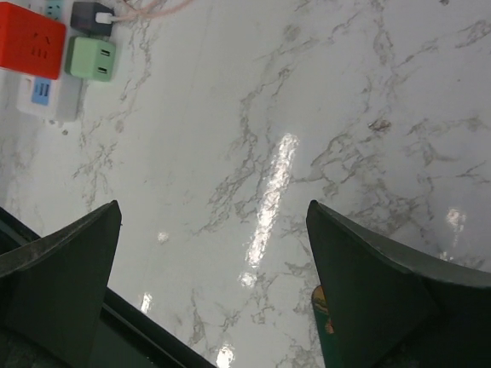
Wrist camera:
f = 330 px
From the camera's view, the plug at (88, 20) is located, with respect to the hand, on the left.
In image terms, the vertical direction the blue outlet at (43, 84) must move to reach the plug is up.
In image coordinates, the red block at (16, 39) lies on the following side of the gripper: left.
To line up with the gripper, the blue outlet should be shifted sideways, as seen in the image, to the right.
